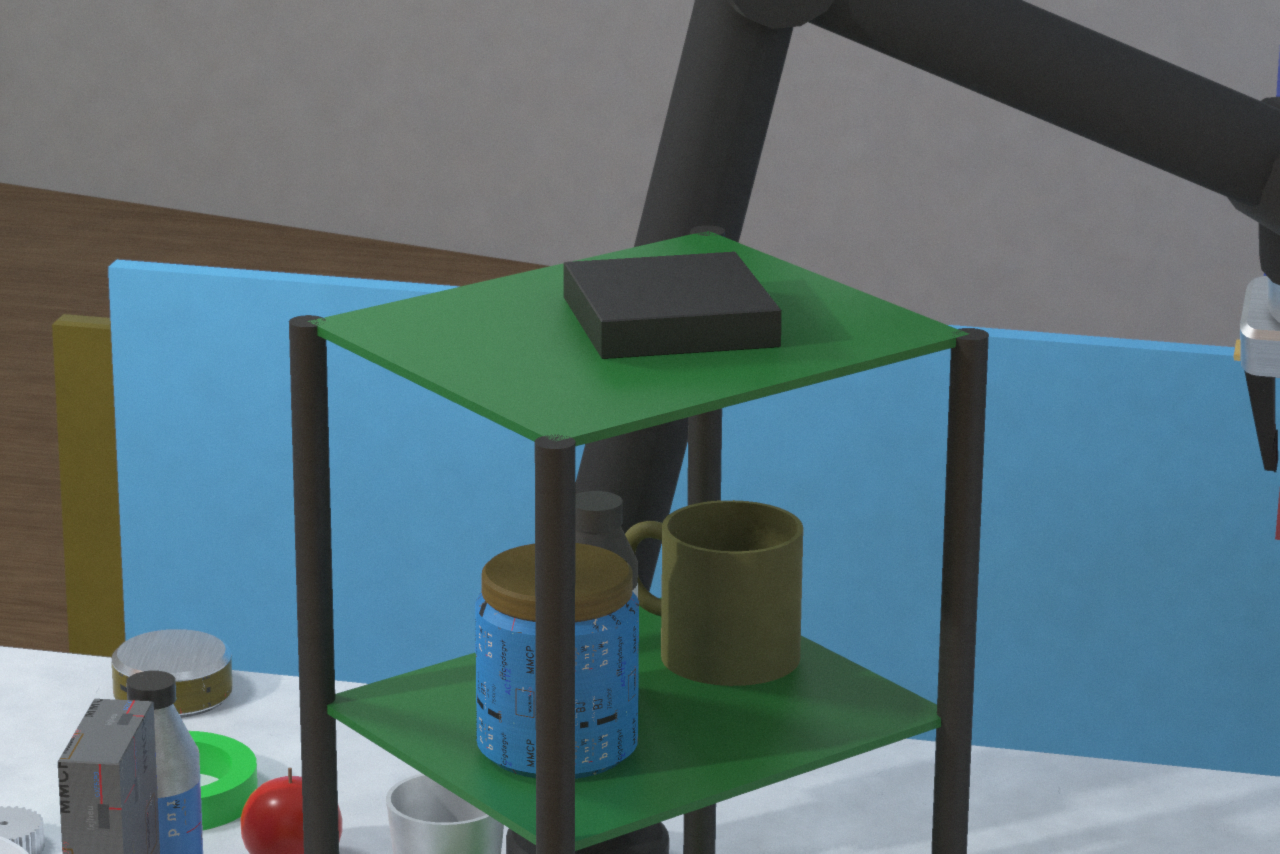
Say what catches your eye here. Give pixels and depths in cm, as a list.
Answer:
- jar (594, 661): 196.4 cm
- can (182, 659): 261.2 cm

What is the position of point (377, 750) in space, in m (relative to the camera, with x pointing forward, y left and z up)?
(2.555, 0.182, -0.225)

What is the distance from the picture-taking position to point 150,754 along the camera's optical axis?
2.214 meters

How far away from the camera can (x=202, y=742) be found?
98.81 inches

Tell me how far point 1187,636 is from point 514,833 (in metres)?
0.736

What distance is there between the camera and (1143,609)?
2883 mm

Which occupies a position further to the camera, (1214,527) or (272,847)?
(1214,527)

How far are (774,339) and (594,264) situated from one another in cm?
12.4

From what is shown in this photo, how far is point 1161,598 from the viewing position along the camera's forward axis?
2877 mm

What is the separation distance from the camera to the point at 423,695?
2.090 meters

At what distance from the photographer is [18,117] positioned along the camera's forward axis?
619.1 centimetres

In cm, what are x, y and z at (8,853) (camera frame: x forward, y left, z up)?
(230.8, 39.6, -26.7)

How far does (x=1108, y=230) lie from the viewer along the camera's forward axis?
17.779 feet

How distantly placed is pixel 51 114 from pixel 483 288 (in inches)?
166.20

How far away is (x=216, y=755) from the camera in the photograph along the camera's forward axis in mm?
2506

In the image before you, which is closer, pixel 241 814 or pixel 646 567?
pixel 646 567

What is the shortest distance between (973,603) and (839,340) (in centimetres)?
17.4

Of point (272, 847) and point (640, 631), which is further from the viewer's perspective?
point (272, 847)
